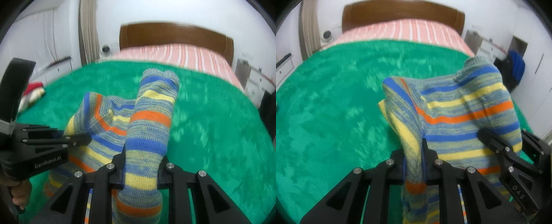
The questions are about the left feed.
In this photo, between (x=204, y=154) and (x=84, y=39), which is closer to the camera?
(x=204, y=154)

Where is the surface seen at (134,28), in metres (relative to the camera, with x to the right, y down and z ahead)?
(-0.092, -1.553, 1.366)

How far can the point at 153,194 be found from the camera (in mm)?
65

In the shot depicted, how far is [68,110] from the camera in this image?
1.015 ft

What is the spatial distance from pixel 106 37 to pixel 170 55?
1599mm

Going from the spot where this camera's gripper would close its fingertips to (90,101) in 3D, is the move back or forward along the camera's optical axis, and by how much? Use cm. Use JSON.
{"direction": "forward", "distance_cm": 3.5}

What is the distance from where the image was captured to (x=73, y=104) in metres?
0.33

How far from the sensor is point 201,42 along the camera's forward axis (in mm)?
1067

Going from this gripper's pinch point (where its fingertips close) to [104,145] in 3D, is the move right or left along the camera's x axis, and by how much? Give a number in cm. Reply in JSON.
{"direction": "left", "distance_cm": 5.5}

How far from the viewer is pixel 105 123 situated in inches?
6.71

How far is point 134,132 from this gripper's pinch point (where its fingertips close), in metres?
0.05

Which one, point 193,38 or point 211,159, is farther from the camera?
point 193,38

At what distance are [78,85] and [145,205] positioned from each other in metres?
0.57

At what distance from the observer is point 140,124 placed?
0.09m

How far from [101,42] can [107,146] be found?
8.462 feet

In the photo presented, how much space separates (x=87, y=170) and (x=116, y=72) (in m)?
0.58

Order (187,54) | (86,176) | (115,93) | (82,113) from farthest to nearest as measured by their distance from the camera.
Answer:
(187,54) > (115,93) > (82,113) > (86,176)

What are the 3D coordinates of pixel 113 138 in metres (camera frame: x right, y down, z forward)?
(-0.040, 0.033, 0.157)

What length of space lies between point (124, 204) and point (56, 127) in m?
0.30

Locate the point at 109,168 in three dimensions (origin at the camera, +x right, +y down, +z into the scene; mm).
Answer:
(-23, 39, 72)

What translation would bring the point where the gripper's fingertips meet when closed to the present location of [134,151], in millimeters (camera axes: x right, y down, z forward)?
(-5, -9, -47)

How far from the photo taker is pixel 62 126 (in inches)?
9.90

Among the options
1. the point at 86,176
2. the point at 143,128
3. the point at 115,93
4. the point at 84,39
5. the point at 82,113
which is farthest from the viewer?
the point at 84,39

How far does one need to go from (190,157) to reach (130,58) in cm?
110.4

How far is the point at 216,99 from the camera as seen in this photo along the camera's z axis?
38.4 centimetres

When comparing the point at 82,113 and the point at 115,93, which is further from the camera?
the point at 115,93

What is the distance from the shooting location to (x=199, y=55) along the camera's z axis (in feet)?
3.29
